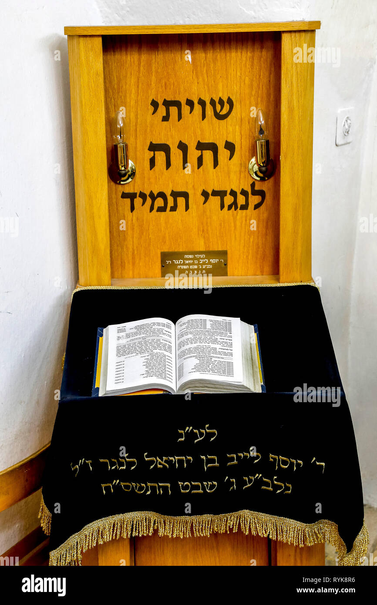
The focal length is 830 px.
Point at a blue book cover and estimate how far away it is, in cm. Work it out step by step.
Pixel: (95, 379)
Opposite edges: (94, 396), (100, 328)
Apparent size = √((100 - 94)² + (396 - 328)²) = 68 px
Real size ≈ 13.6 cm
Distance from the camera = focal length × real size / apparent size = 830 × 13.6 / 68 = 166.0 cm
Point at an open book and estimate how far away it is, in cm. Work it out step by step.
Pixel: (179, 357)
Opposite edges: (97, 359), (259, 354)
Apparent size = √((259 - 97)² + (359 - 354)²) = 162 px
Real size ≈ 32.8 cm
Distance from the camera = focal length × real size / apparent size = 830 × 32.8 / 162 = 168.0 cm
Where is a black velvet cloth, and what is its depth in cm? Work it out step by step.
Pixel: (205, 415)
Opposite edges: (55, 430), (348, 415)
Apparent size = √((348 - 55)² + (430 - 415)²) = 293 px
Real size ≈ 57.4 cm
Distance from the camera = focal length × real size / apparent size = 830 × 57.4 / 293 = 162.6 cm
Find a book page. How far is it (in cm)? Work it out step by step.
Pixel: (208, 348)
Opposite edges: (175, 324), (242, 376)
Apparent size = √((242 - 175)² + (376 - 324)²) = 85 px
Real size ≈ 17.1 cm
Distance from the camera = focal length × real size / apparent size = 830 × 17.1 / 85 = 167.0 cm
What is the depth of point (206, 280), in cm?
195.0
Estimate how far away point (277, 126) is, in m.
1.885
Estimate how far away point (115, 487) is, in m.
1.631
